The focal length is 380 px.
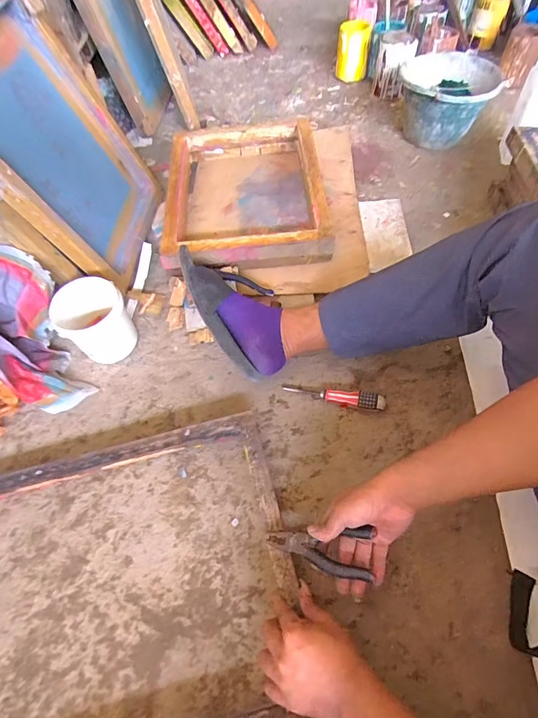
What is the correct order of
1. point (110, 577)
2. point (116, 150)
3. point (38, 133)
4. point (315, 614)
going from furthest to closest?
point (116, 150)
point (38, 133)
point (110, 577)
point (315, 614)

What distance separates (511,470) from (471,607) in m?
0.233

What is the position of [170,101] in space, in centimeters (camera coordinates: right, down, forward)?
(-29.5, -76.8, 113.7)

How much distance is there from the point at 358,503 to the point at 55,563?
1.488 feet

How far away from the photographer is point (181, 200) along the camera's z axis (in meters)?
0.844

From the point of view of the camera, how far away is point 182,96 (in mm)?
1033

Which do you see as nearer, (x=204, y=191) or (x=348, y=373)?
(x=348, y=373)

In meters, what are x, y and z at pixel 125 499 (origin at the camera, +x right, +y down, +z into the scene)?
(-0.231, 0.225, 0.611)

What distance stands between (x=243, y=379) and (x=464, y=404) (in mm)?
389

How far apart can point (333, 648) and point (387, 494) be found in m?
0.173

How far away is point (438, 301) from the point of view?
54.8 cm

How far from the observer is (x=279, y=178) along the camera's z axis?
0.942 m

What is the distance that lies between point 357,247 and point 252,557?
0.635 m

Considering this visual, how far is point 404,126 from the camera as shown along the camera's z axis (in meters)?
0.996

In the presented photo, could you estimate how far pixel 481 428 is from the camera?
0.416m

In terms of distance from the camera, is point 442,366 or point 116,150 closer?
point 442,366

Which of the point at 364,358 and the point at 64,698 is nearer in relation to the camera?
the point at 64,698

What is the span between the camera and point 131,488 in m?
0.620

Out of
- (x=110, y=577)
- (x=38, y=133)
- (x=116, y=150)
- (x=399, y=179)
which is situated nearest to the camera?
(x=110, y=577)

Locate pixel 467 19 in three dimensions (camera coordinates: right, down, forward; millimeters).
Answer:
(610, -1043, 1169)

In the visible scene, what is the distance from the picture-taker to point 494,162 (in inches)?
36.76

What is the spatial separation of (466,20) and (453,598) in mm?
1554

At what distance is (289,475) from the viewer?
615 mm
